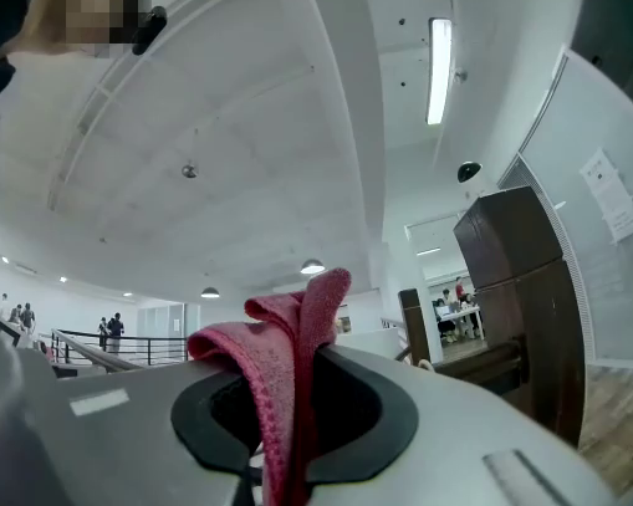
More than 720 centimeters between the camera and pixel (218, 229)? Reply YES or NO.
NO

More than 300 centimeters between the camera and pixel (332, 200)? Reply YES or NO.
YES

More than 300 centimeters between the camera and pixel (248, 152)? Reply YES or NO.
NO

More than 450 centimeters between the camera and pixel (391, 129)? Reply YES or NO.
NO

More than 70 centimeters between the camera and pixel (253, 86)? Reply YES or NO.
YES

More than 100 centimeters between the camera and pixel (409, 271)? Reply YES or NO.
YES

